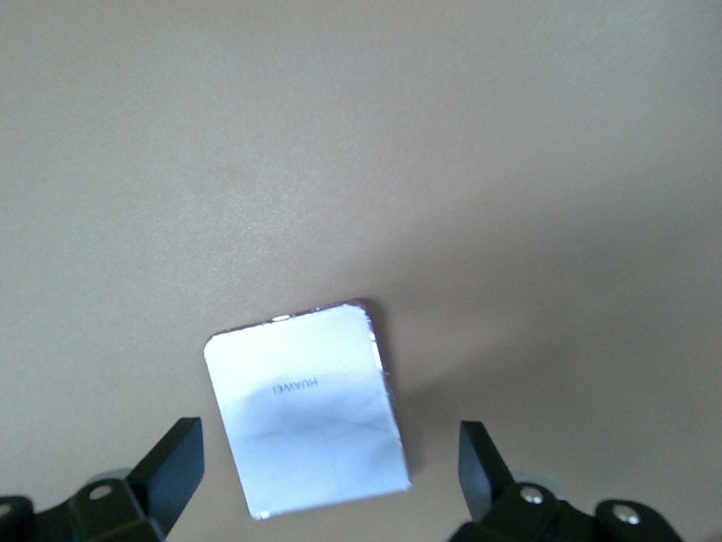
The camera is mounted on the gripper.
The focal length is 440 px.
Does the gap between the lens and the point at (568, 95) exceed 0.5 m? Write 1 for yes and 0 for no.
0
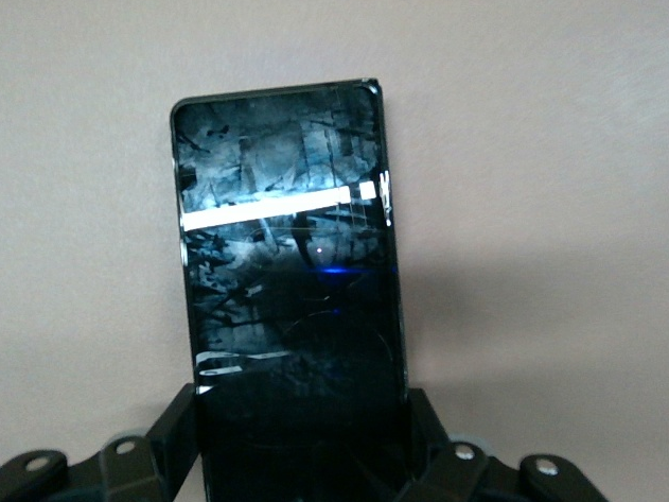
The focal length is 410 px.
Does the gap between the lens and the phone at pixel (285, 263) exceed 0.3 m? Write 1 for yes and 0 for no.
0
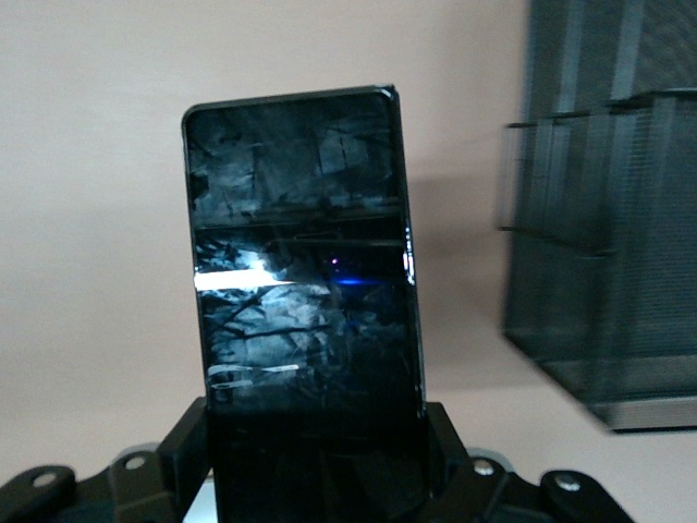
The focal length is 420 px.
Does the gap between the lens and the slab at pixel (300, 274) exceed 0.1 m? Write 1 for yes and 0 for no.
1
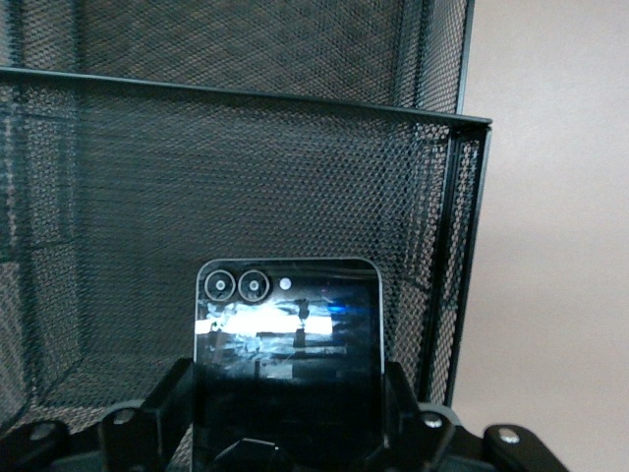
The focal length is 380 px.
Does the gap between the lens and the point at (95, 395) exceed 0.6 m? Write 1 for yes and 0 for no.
0
